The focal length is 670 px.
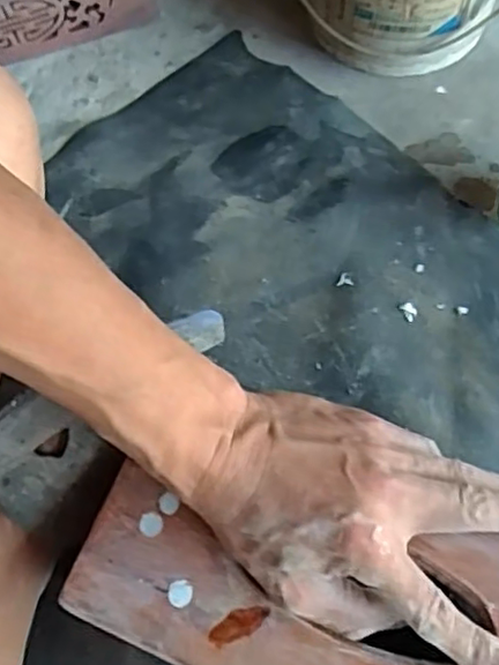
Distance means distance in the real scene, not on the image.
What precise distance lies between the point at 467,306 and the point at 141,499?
0.872 ft

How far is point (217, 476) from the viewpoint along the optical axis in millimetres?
316

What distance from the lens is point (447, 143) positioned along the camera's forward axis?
537 mm

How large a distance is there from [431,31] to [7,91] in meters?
0.343

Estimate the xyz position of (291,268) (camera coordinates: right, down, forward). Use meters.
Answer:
(0.031, -0.049, 0.492)

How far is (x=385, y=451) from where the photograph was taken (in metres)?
0.333

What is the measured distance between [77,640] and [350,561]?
0.202m

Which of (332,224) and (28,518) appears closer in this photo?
(28,518)

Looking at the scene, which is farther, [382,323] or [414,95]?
[414,95]

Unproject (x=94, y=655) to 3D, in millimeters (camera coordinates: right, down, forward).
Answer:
(-89, 183, 423)

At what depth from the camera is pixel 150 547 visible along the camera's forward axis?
1.160ft

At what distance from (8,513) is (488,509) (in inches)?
10.00

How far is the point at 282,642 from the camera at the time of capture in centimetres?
33.7

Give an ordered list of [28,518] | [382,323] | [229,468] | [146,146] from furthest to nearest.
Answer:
[146,146]
[382,323]
[28,518]
[229,468]

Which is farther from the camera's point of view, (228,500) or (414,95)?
(414,95)

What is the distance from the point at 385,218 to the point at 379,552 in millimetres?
276

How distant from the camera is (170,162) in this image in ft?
1.781

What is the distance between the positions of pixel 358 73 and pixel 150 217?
0.229 meters

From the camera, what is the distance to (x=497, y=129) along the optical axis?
537mm

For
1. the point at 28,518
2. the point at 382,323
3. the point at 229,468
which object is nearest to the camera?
the point at 229,468

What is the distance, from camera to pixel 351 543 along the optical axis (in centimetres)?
30.2

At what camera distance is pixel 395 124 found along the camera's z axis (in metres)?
0.547

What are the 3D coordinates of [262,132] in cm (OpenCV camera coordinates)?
(1.2, -17.1, 55.0)
